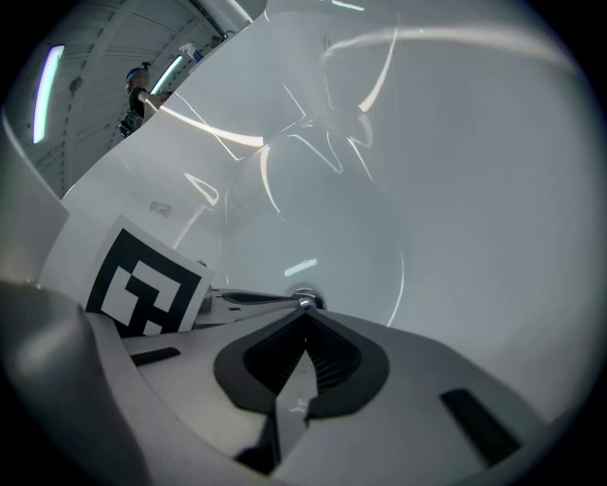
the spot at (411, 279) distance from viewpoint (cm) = 13.5
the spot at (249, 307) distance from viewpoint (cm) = 11.9
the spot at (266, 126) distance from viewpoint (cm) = 53.7
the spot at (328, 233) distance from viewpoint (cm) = 22.1
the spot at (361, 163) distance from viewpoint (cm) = 22.0
